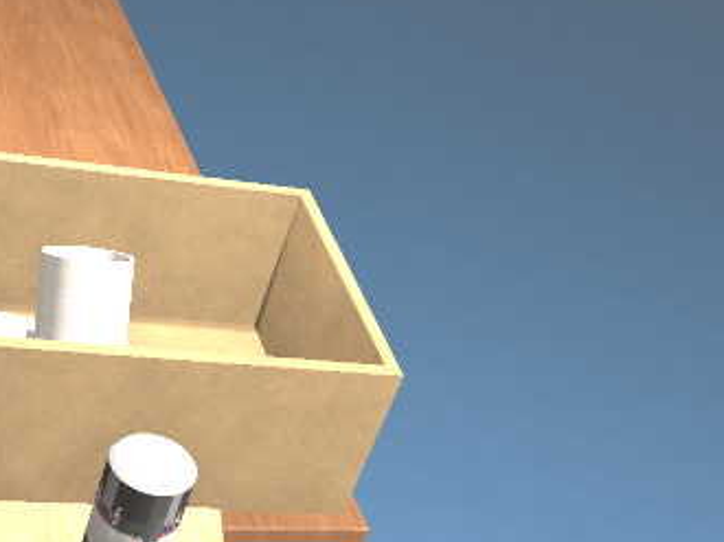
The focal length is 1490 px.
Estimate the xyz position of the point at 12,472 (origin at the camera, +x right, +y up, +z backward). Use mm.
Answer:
(-297, -170, -1233)

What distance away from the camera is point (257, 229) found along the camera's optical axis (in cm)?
152.4

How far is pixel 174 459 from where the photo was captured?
3.932 feet

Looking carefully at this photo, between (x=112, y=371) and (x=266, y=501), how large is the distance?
0.744ft

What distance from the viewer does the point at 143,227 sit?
147.9 centimetres

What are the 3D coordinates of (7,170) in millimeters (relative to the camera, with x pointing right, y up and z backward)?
(-335, 96, -1392)

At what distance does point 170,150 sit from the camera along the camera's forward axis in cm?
186.7

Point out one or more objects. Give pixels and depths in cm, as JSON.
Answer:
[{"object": "can", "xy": [139, 507], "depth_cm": 116.8}, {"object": "mug", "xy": [84, 295], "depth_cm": 126.4}]

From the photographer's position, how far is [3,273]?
1.458m

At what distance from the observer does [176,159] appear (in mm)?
1853

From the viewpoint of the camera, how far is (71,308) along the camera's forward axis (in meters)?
1.265

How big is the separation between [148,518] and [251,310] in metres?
0.442

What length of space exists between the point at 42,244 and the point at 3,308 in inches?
3.20

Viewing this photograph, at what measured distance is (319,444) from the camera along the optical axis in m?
1.324
